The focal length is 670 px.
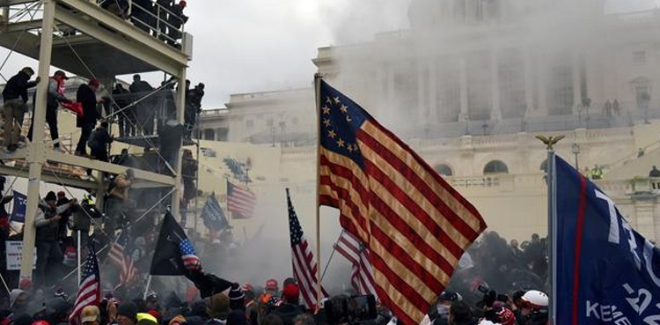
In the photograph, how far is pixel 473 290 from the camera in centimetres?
999

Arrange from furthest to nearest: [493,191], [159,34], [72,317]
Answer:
[493,191] → [159,34] → [72,317]

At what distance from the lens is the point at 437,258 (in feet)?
17.6

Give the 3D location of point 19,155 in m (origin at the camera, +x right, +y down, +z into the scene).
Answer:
(-4.94, -0.11, 10.72)

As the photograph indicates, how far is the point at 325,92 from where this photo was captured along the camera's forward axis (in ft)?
19.9

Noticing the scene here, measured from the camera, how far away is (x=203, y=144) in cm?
4716

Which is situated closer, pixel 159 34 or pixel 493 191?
pixel 159 34

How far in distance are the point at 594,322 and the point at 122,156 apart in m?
11.2

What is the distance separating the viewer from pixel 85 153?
39.5ft

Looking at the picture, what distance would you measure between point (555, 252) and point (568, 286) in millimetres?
213

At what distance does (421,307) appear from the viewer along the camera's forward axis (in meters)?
5.23

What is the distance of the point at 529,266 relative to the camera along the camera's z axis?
1230cm

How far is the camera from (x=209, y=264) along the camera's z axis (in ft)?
50.1

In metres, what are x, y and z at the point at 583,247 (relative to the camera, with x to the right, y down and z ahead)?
(1.49, 0.50, 3.97)

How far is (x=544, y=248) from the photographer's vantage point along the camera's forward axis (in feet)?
42.6

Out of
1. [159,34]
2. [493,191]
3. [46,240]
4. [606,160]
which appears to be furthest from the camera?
[606,160]

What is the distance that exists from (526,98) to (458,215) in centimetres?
6168

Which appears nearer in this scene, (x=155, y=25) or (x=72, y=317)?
(x=72, y=317)

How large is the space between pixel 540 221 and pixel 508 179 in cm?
288

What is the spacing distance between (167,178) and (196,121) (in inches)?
100

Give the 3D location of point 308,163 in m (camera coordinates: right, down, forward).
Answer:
(-1.13, 0.05, 35.38)

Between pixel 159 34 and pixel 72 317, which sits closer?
pixel 72 317

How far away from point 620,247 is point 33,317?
5446 millimetres
